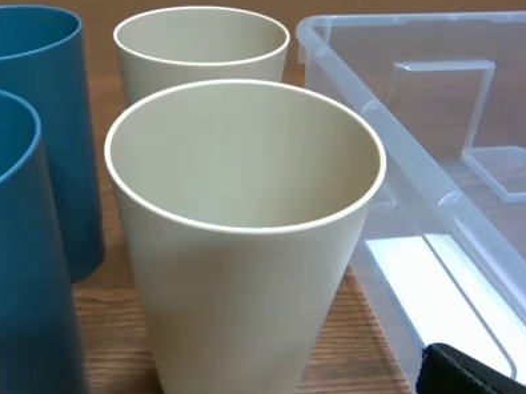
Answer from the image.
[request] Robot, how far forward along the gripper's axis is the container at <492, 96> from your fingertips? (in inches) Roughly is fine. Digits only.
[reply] 13
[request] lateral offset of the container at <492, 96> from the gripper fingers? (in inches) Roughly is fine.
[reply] 10 right
